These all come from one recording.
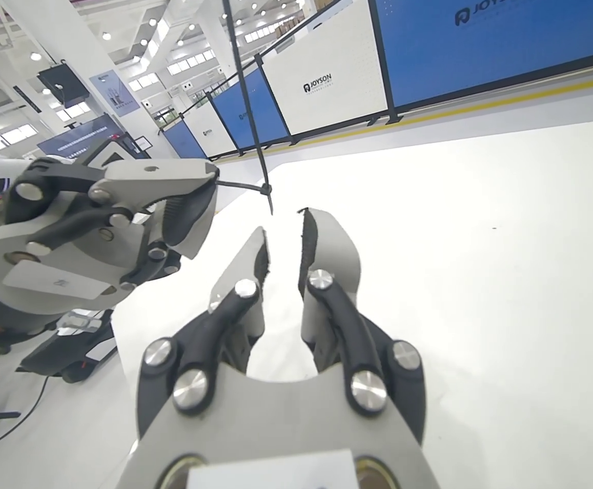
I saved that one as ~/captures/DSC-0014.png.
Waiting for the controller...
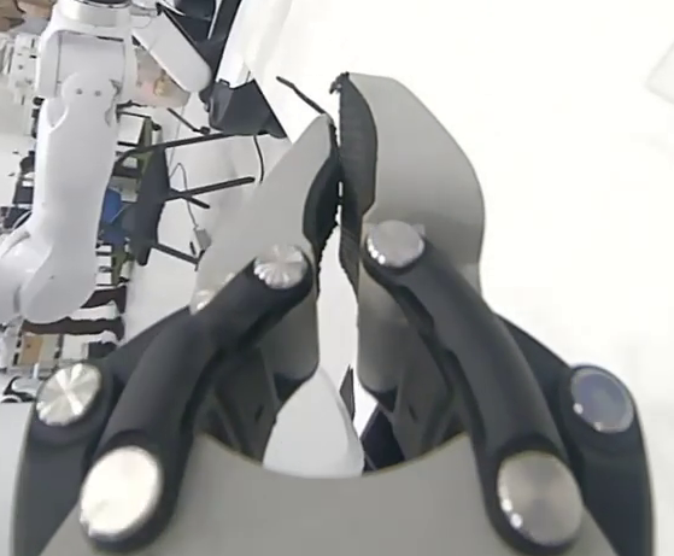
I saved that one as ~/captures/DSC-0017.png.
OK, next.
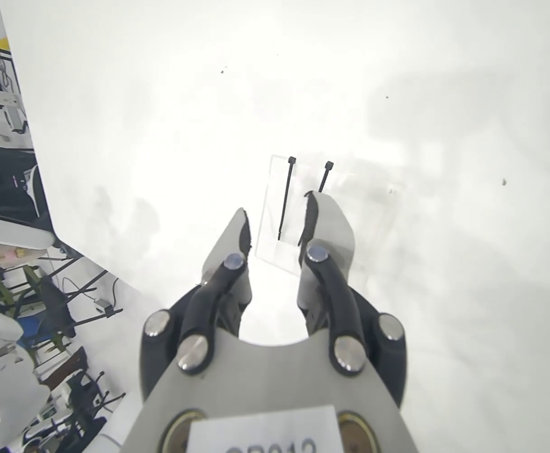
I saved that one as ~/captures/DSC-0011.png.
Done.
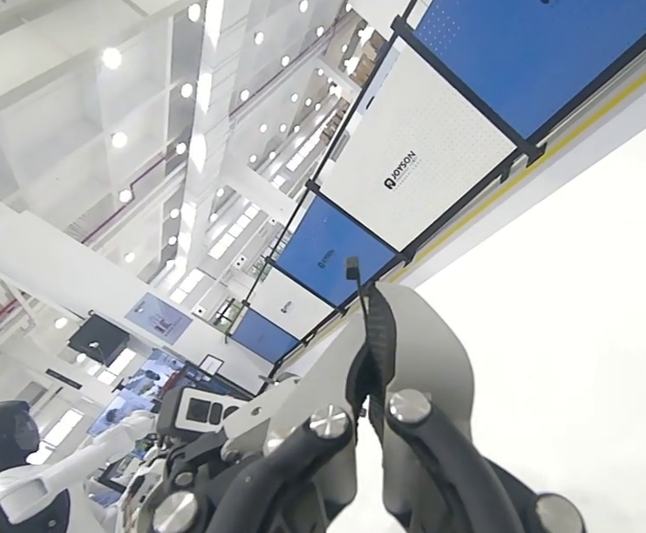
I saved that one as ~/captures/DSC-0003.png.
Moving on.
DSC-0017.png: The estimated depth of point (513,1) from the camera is 0.28 m.
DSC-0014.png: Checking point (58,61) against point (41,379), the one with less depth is point (41,379).
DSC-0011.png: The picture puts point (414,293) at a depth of 0.17 m.
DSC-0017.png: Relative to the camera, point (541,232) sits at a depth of 0.27 m.
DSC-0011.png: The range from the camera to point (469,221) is 0.14 m.
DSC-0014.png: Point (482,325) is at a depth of 0.19 m.
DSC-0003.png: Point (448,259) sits 2.50 m from the camera.
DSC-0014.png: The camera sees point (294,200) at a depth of 0.48 m.
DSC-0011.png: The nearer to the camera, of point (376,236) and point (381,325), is point (381,325).
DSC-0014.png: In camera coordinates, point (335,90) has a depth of 2.30 m.
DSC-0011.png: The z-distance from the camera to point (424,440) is 0.20 m.
